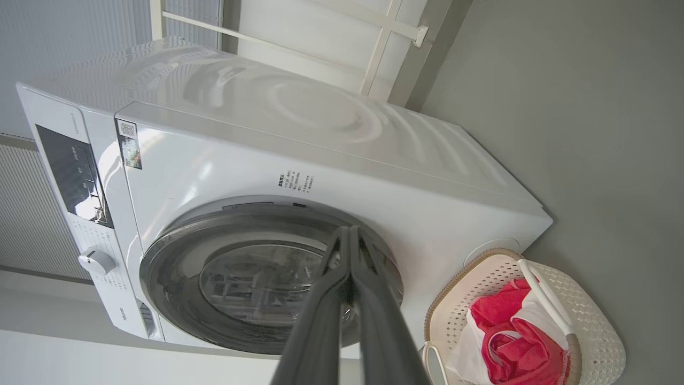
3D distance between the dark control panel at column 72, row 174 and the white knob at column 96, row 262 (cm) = 18.1
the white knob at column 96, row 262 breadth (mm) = 59
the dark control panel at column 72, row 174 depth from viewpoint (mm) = 395
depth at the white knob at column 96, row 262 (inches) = 19.0
